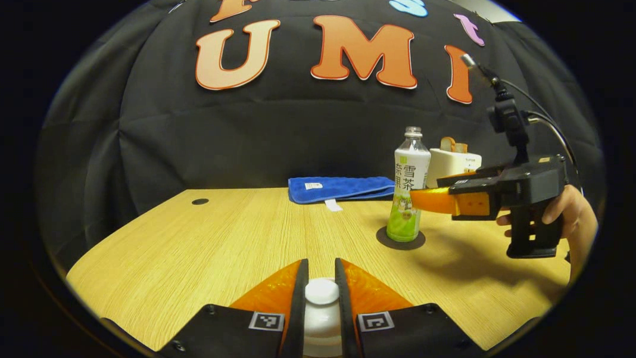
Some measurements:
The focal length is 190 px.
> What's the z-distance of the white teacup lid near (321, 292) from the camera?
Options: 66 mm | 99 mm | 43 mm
99 mm
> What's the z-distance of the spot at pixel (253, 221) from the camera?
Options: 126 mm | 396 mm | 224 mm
396 mm
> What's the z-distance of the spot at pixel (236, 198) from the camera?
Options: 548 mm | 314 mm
548 mm
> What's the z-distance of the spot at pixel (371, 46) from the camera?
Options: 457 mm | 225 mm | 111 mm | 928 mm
457 mm
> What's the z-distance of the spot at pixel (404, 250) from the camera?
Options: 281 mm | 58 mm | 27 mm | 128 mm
281 mm
